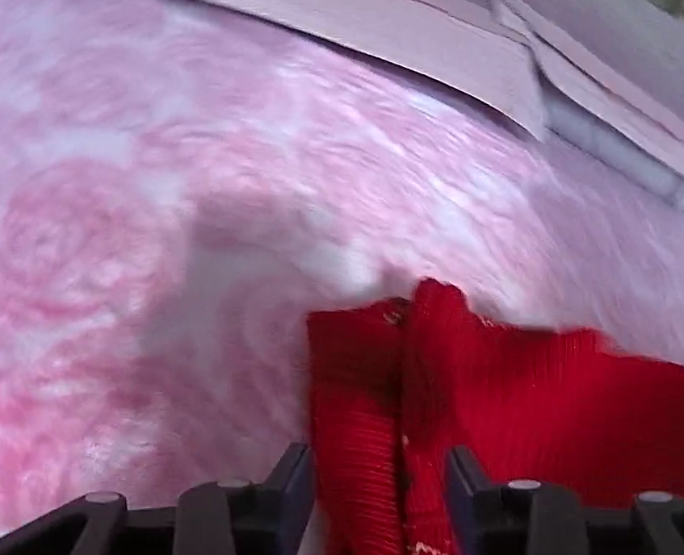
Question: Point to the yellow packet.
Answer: I can't see the yellow packet here.

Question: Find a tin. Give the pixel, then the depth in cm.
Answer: The camera can't see the tin from here.

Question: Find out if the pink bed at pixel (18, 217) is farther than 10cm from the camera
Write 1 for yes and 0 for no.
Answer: 1

